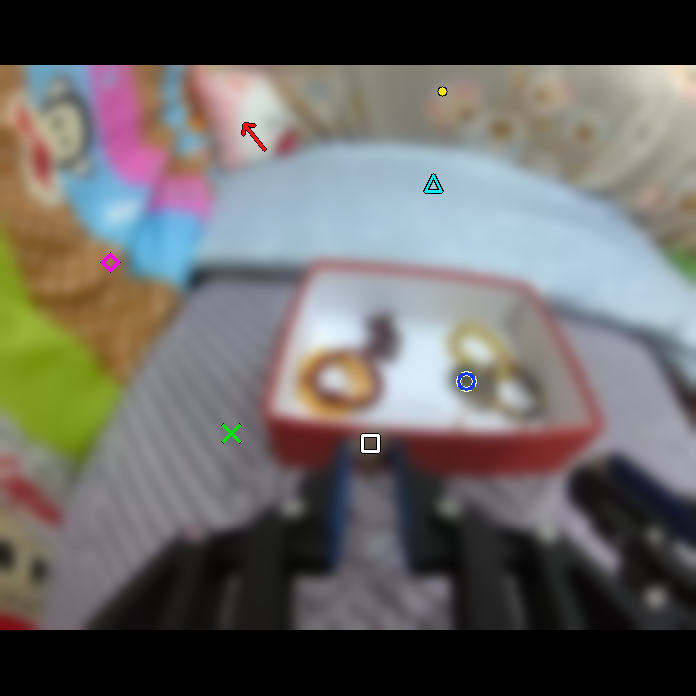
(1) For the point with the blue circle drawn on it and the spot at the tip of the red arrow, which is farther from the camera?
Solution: The spot at the tip of the red arrow.
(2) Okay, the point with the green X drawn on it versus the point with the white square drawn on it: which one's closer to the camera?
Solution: The point with the white square drawn on it.
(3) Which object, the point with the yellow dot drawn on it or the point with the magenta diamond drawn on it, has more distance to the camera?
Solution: The point with the yellow dot drawn on it.
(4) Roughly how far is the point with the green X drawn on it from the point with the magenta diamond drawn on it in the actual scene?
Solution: 26.9 cm.
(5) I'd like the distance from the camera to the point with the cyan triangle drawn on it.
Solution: 65.5 cm.
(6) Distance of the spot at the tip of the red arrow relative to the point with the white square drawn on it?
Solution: 86.9 cm.
